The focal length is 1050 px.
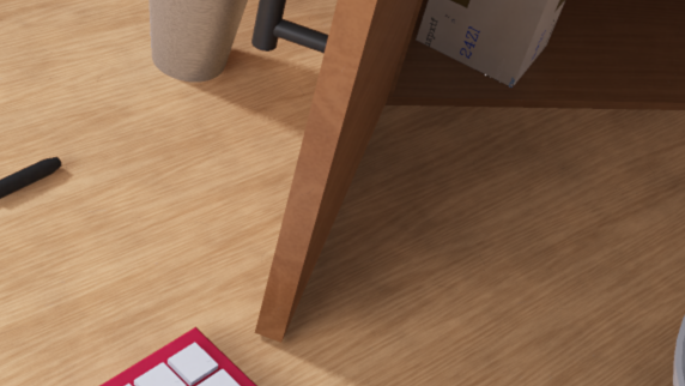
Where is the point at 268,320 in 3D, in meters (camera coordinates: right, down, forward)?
(-0.035, 0.061, 0.503)

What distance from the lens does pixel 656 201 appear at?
0.662 m

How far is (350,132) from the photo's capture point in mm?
472

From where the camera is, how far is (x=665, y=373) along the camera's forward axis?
555 mm

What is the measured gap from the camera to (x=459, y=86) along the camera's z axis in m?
0.695

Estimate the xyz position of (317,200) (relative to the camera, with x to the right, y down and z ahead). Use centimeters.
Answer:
(-1.0, 0.3, 44.7)

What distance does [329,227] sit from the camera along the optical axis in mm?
562

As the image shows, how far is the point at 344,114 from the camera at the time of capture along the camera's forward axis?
416 millimetres

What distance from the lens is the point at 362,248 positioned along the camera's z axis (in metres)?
0.574

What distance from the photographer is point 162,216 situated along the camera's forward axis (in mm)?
560

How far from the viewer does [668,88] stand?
0.750 meters

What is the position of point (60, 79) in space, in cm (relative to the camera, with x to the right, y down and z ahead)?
(-16.7, -6.7, 62.3)
